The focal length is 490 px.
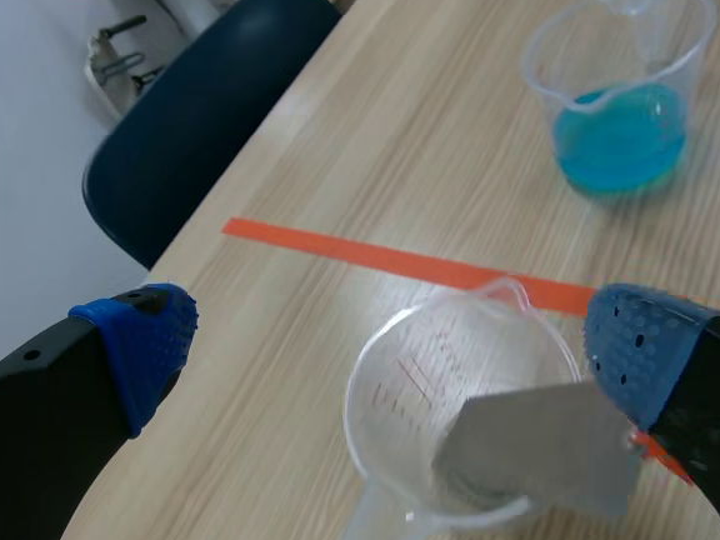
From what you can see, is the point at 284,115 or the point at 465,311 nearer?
the point at 465,311

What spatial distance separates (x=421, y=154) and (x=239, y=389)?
0.242 meters

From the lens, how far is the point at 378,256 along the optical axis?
37.7 cm

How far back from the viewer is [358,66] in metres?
0.555

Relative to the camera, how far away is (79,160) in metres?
1.541

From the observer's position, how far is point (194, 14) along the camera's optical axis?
7.116 feet

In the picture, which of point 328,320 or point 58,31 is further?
point 58,31

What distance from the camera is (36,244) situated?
1131mm

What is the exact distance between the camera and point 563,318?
28.2 cm

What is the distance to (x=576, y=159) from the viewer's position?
305 mm

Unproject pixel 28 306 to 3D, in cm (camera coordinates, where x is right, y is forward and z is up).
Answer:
(-68.3, 98.8, -7.6)

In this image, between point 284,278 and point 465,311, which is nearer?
point 465,311

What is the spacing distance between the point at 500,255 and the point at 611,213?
71 mm

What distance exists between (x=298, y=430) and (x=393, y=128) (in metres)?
0.285

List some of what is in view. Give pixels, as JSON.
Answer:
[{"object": "plate", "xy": [534, 449]}]

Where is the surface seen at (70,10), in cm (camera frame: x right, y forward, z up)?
(-122.1, 206.2, 109.6)

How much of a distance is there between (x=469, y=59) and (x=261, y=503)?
0.417 m

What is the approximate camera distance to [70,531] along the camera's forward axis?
0.354 metres
